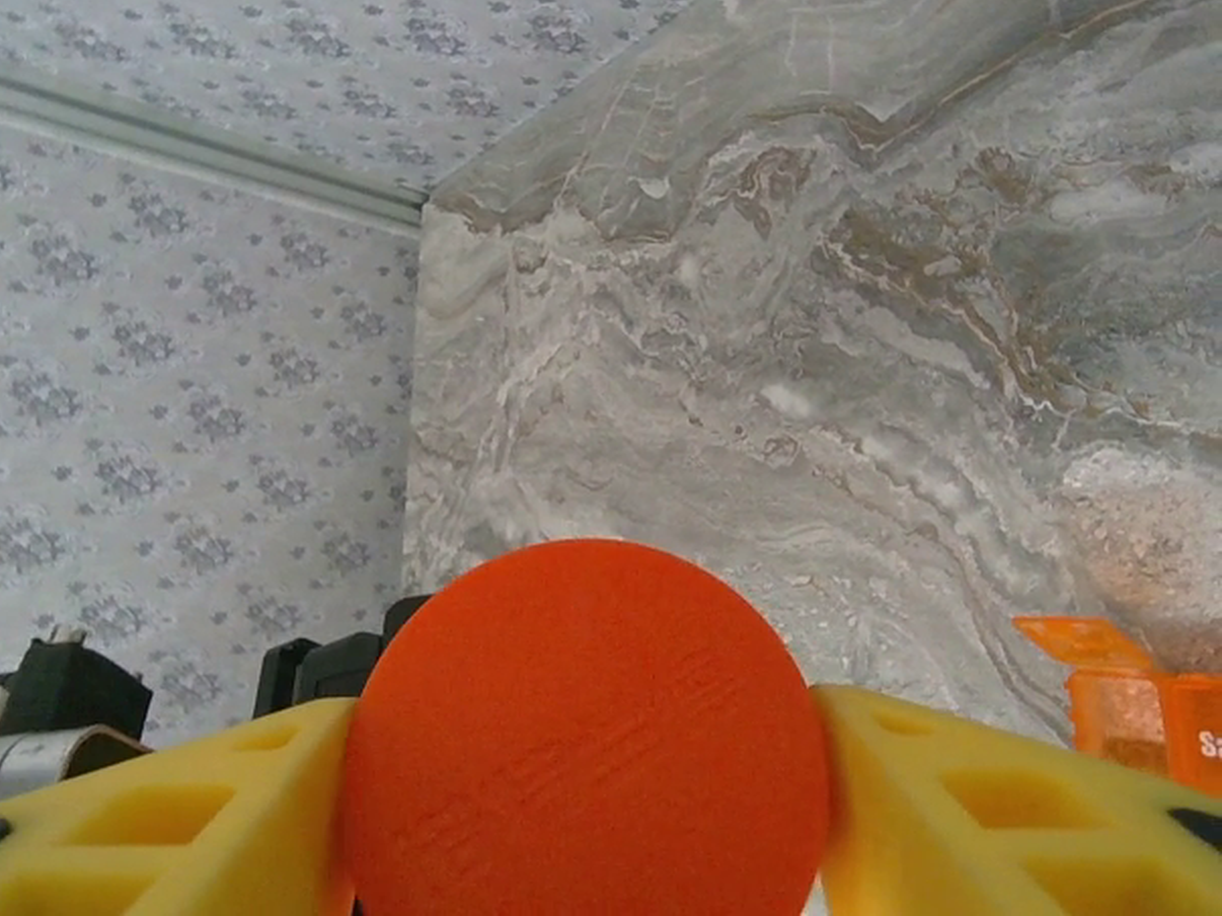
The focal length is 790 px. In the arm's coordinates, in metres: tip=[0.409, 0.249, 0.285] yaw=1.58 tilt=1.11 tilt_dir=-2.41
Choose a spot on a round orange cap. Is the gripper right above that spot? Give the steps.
Round orange cap: at (584, 734)
Spot straight below the gripper: (585, 730)
Error right in the picture: about 0.013 m
Error up in the picture: about 0.001 m
Picture right, in the arm's axes = (cos(yaw), sin(yaw)) = (cos(1.58), sin(1.58)) = (-0.009, 1.000)
Picture up, in the arm's axes = (-sin(yaw), cos(yaw)) = (-1.000, -0.009)
Move = error right * picture right + error up * picture up = 0.013 * (-0.009, 1.000) + 0.001 * (-1.000, -0.009) = (-0.001, 0.013) m
Target = tip + move = (0.409, 0.249) + (-0.001, 0.013) = (0.408, 0.262) m
Length of the move = sqrt((-0.001)^2 + 0.013^2) = 0.013 m
Lined up (within 0.02 m)? 0.013 < 0.02, so yes
